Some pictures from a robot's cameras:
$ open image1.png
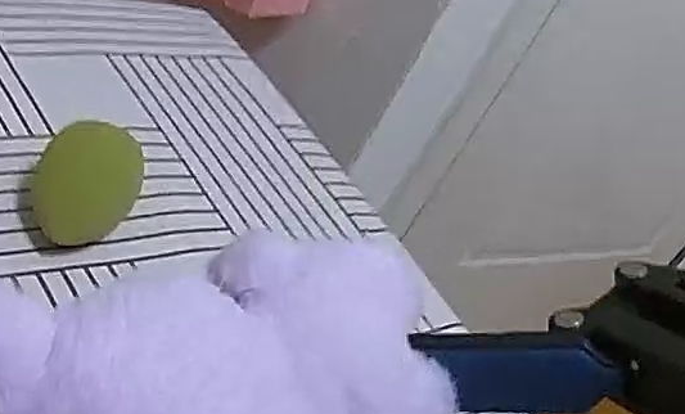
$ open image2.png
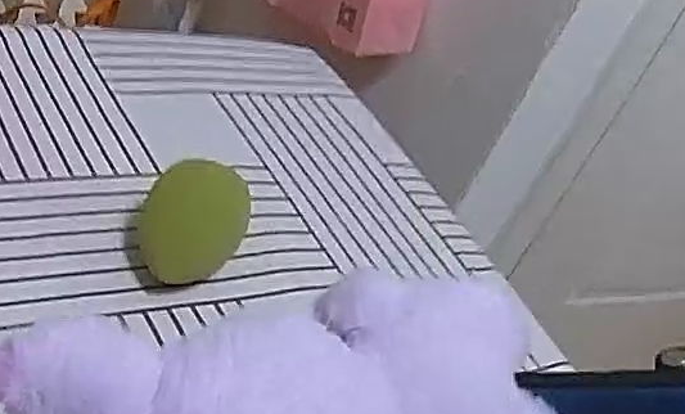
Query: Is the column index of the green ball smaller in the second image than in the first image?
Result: no
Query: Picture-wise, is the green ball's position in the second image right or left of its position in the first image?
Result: right
